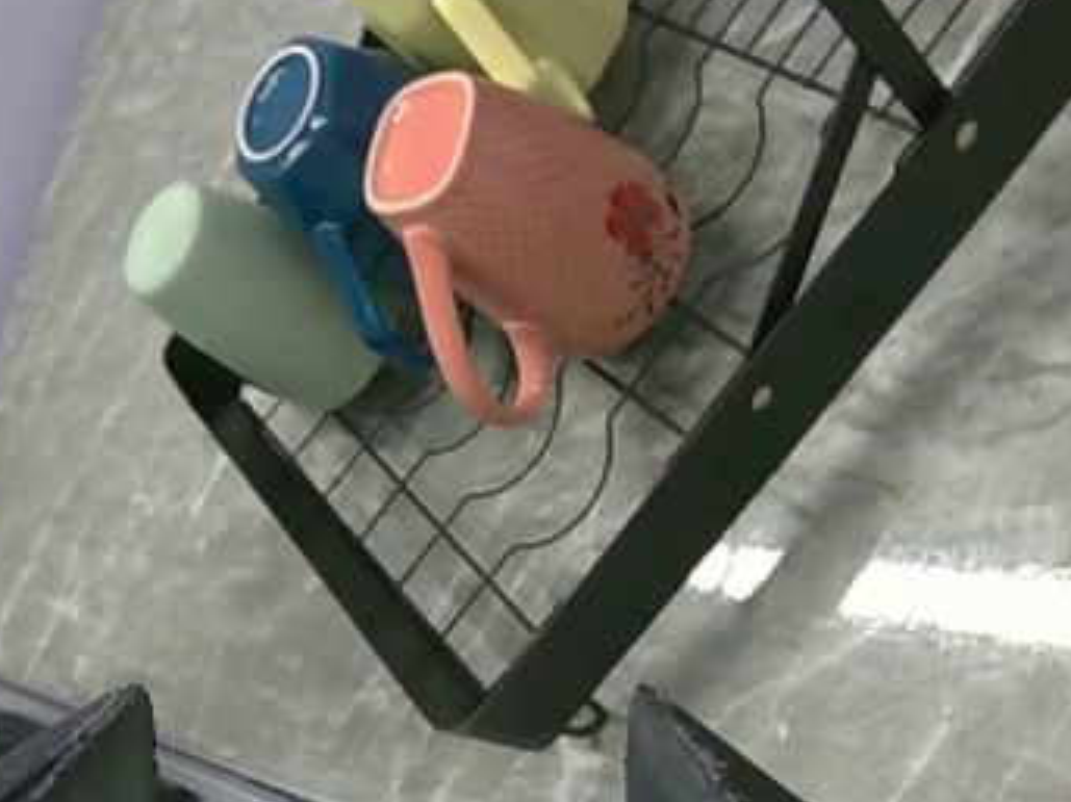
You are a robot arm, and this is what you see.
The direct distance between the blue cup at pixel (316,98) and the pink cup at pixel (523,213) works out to 0.097 meters.
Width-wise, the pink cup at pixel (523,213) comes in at 0.095 meters.
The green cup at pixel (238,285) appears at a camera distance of 0.506 meters.
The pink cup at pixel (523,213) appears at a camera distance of 0.407 meters.
